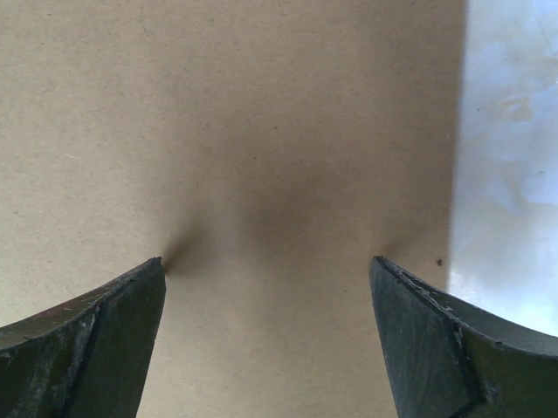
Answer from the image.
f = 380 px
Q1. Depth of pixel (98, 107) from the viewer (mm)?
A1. 151 mm

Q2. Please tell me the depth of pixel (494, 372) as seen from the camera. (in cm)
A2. 6.6 cm

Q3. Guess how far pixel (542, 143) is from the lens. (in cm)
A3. 12.4 cm

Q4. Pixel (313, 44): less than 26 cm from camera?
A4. Yep

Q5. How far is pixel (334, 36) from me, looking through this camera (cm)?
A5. 13.9 cm

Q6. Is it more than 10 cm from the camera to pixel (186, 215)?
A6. Yep

